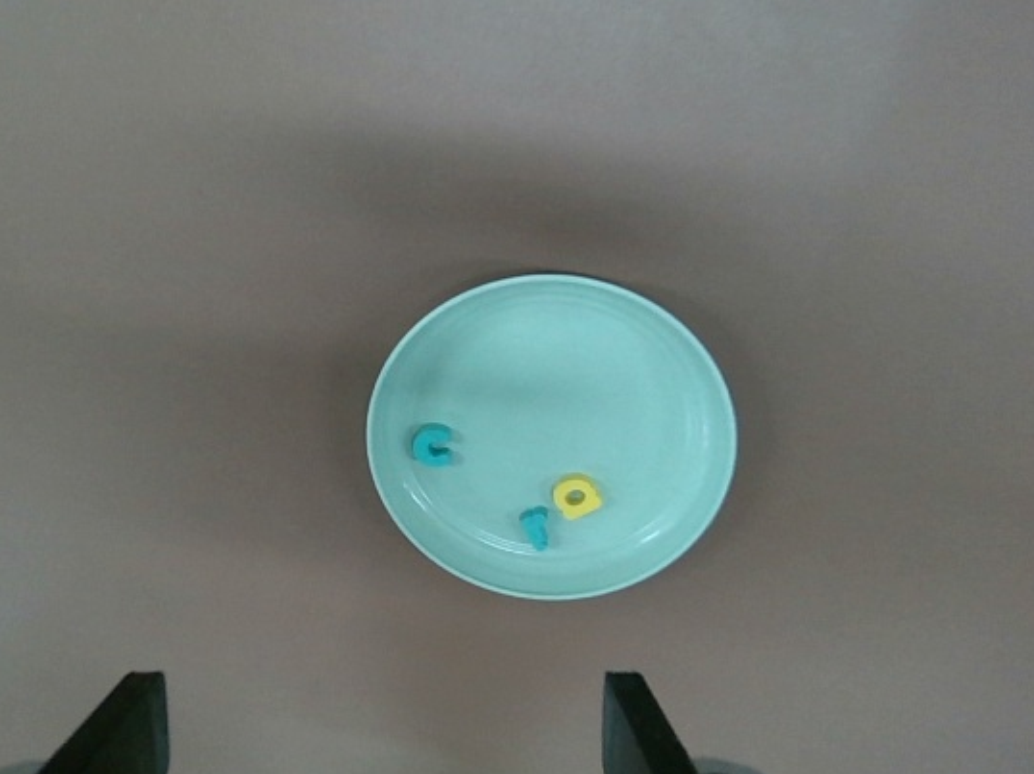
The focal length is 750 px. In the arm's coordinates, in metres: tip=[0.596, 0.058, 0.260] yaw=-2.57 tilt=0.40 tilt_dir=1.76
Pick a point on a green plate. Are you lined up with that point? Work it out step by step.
Green plate: pixel (660, 348)
Spot straight below the gripper: (487, 309)
Offset right in the image ≈ 0.091 m
Offset up in the image ≈ -0.021 m
Image right, in the arm's axes = (cos(yaw), sin(yaw)) = (cos(-2.57), sin(-2.57)) = (-0.841, -0.541)
Image up, in the arm's axes = (-sin(yaw), cos(yaw)) = (0.541, -0.841)
Move = offset right × image right + offset up × image up = 0.091 × (-0.841, -0.541) + (-0.021) × (0.541, -0.841) = (-0.088, -0.032) m
Goal = tip + move = (0.596, 0.058) + (-0.088, -0.032) = (0.508, 0.026) m
Distance to move = √((-0.088)² + (-0.032)²) = 0.094 m
Lined up (within 0.02 m)? 0.094 ≥ 0.02, so no
